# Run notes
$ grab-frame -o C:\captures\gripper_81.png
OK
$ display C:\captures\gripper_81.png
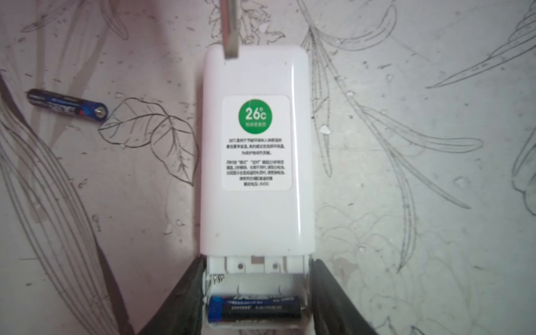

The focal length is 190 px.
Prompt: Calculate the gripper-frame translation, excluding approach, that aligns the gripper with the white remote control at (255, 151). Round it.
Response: Left by 0 cm / up by 5 cm

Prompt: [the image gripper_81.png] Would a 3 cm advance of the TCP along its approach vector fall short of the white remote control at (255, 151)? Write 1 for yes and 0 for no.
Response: 0

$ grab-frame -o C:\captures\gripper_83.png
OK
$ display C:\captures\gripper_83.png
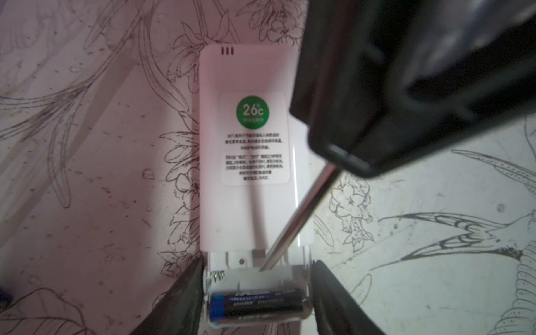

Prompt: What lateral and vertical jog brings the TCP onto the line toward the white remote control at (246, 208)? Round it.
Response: Left by 0 cm / up by 3 cm

